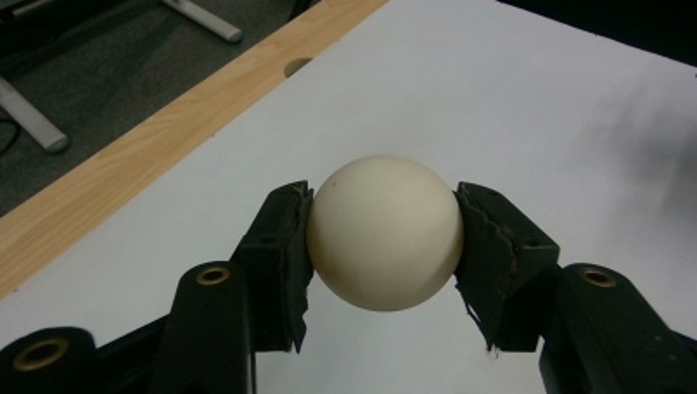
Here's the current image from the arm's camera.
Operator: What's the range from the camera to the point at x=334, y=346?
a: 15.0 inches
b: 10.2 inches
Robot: b
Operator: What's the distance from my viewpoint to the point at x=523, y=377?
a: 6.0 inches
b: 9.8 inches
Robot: b
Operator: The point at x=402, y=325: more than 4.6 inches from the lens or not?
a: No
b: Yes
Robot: b
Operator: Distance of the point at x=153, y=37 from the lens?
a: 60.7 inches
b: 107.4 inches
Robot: a
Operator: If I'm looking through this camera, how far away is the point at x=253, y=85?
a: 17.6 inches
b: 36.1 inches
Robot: a
